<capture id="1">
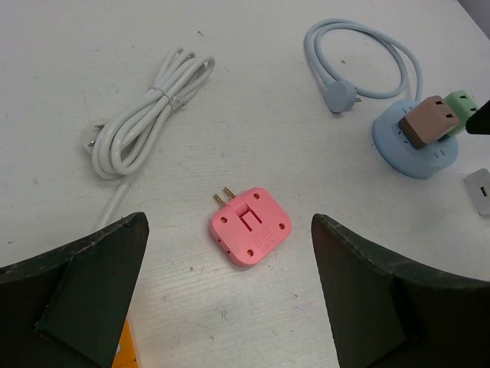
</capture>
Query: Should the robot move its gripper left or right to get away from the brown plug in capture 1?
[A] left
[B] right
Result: [A]
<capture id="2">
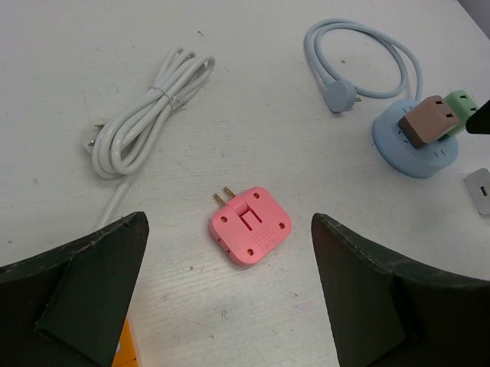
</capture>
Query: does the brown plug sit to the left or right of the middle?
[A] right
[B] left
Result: [A]
